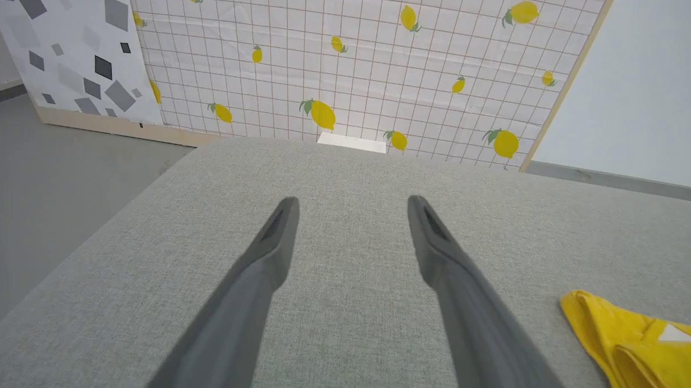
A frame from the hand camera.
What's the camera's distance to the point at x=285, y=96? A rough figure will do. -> 86 cm
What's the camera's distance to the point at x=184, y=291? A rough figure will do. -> 20 cm
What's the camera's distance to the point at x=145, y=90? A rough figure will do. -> 90 cm
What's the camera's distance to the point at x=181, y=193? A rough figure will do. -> 30 cm
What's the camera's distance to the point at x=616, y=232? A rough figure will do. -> 30 cm
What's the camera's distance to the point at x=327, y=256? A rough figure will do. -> 24 cm
